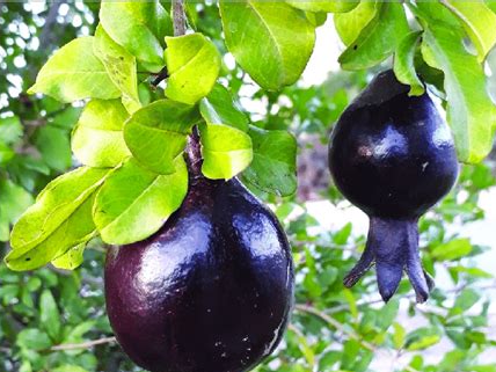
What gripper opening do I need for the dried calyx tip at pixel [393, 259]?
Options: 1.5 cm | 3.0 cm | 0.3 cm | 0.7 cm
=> 3.0 cm
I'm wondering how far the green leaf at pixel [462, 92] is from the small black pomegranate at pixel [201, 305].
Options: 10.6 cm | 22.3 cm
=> 10.6 cm
